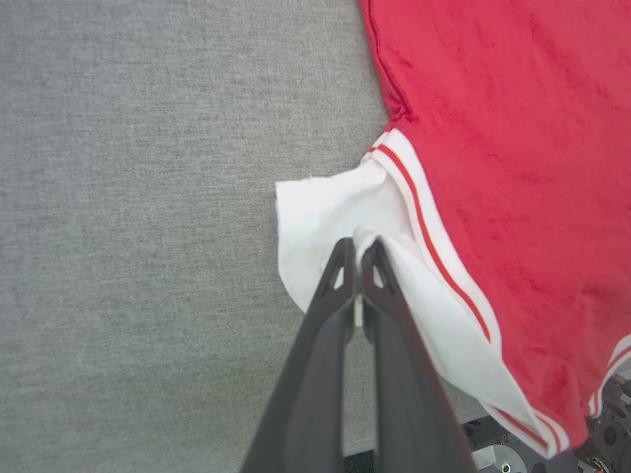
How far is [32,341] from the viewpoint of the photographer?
13.1cm

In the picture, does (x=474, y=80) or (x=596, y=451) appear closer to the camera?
(x=474, y=80)

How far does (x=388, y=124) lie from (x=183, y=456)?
176mm

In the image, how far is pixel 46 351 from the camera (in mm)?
132

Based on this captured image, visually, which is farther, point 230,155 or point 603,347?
point 603,347

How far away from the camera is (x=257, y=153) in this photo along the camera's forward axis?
14.3 cm

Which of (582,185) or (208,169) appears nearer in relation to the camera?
(208,169)

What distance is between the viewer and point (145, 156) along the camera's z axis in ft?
0.446

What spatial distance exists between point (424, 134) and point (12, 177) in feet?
0.576

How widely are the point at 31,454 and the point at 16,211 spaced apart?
0.098 m

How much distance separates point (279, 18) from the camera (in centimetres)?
14.6

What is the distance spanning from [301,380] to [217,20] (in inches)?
6.03

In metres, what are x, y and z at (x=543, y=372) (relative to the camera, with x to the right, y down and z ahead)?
(0.120, 0.072, 0.158)

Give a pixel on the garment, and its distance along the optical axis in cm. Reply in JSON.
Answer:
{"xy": [551, 164], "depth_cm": 16.8}

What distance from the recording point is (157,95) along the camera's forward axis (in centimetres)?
13.7

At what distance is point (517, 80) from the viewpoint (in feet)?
0.544

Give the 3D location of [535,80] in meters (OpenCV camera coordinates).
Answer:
(0.126, -0.090, 0.168)

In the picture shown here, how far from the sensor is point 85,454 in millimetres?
137
